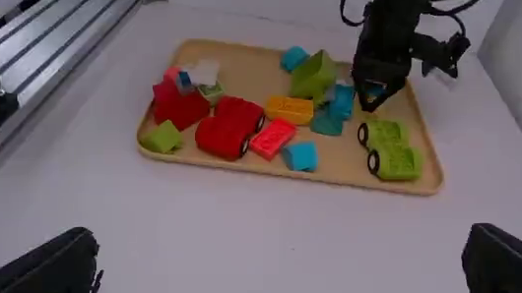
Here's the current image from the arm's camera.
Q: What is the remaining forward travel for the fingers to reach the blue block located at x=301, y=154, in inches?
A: Close to 12.3 inches.
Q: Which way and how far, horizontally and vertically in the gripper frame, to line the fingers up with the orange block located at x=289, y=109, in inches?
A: It's 0.4 inches right and 6.1 inches down in the gripper's frame.
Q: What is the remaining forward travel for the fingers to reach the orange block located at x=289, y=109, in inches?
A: Close to 15.3 inches.
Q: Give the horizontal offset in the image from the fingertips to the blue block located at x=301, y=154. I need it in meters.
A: 0.023 meters right, roughly.
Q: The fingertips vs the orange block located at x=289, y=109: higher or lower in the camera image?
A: In the camera image, the fingertips appear lower than the orange block located at x=289, y=109.
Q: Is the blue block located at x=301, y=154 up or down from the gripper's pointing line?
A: In gripper coordinates, the vertical direction toward the blue block located at x=301, y=154 is down.
